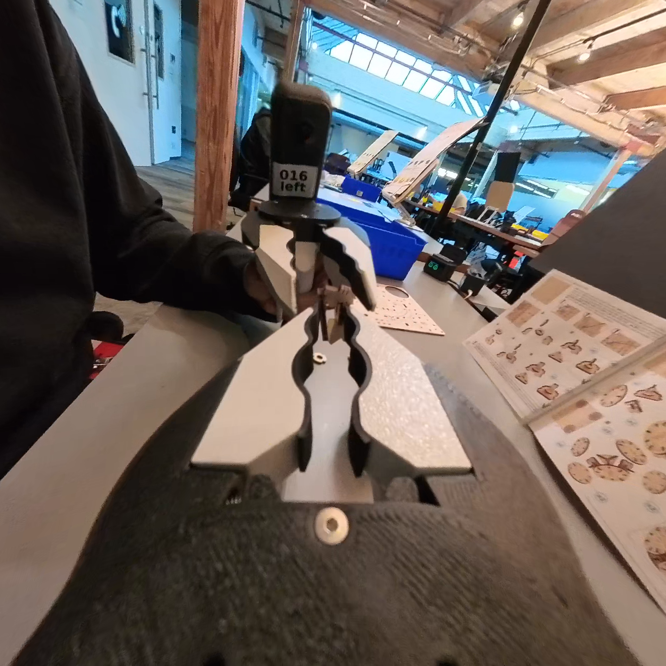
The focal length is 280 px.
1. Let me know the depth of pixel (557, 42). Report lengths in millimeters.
3887 mm
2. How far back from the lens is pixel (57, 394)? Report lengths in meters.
0.250 m
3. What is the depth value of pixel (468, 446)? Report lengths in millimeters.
68 mm
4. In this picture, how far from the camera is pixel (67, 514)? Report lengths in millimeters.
152 mm
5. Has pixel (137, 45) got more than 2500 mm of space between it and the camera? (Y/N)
Y
